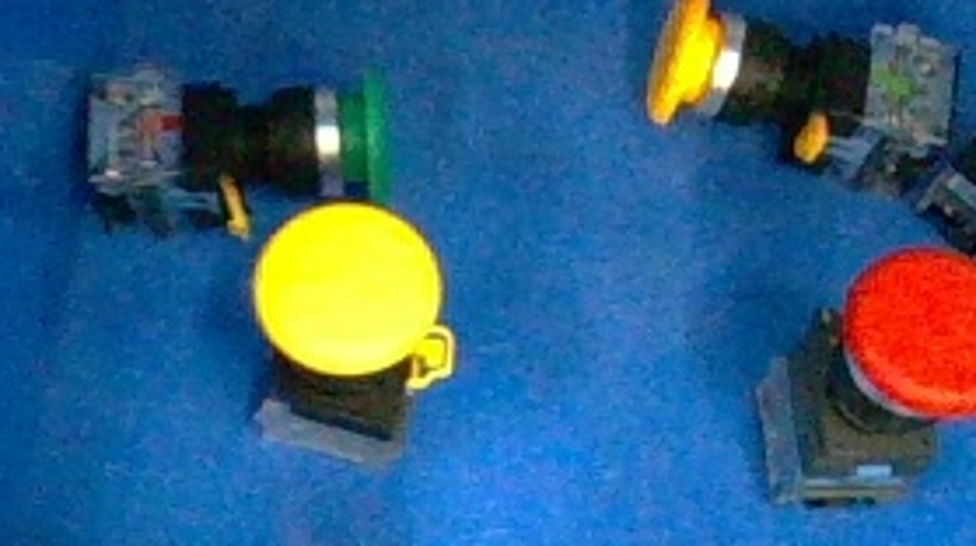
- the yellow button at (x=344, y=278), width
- Around 3.9 cm.
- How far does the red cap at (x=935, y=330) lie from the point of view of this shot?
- Around 27.4 cm.
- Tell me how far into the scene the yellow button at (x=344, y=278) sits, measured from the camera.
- Around 28.8 cm.
